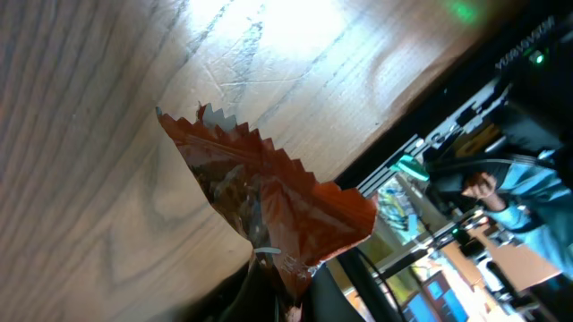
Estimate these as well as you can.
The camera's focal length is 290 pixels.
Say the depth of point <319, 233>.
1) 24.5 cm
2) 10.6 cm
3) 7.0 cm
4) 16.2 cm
3) 7.0 cm
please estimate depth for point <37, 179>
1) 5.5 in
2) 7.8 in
1) 5.5 in
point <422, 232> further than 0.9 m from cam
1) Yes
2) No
1) Yes
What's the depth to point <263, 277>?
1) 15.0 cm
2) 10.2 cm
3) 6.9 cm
3) 6.9 cm
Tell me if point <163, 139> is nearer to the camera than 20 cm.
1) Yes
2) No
1) Yes
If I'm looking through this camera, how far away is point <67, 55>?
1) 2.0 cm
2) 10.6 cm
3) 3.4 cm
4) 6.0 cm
2) 10.6 cm
